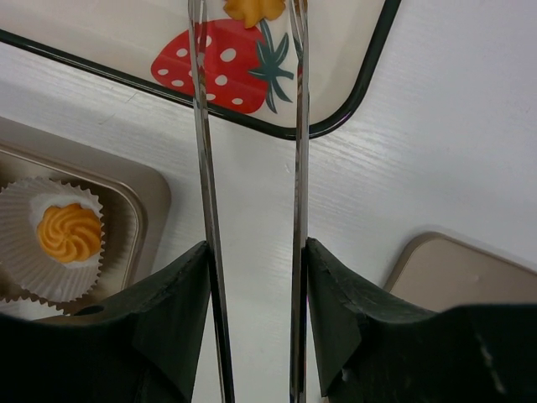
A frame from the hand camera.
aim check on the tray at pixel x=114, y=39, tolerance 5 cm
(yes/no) No
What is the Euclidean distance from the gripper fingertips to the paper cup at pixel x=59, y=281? Looks like 15.9 cm.
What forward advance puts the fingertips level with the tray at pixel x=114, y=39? Roughly 12.3 cm.
